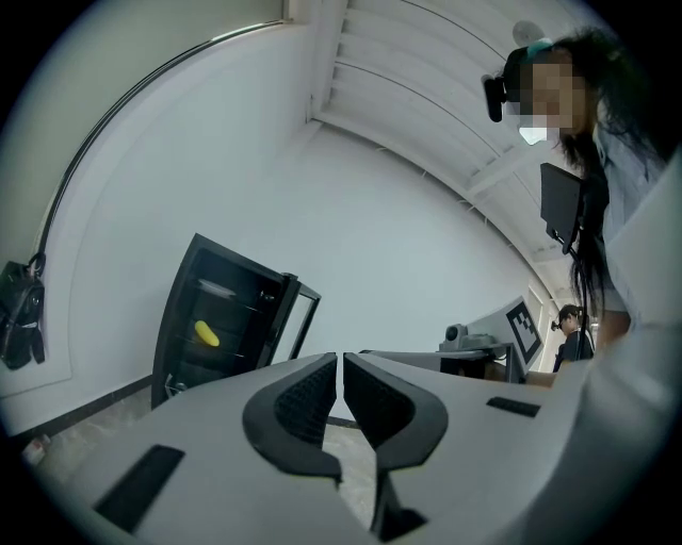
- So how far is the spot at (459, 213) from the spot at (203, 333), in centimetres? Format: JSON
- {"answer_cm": 245.5}
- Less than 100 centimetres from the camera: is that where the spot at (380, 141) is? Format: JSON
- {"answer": false}
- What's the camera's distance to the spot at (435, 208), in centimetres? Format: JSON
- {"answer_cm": 153.7}
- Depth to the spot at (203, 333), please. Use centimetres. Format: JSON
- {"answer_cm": 51.4}
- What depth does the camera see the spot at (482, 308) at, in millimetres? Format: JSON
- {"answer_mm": 1515}
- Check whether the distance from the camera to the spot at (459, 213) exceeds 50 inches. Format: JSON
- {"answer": true}
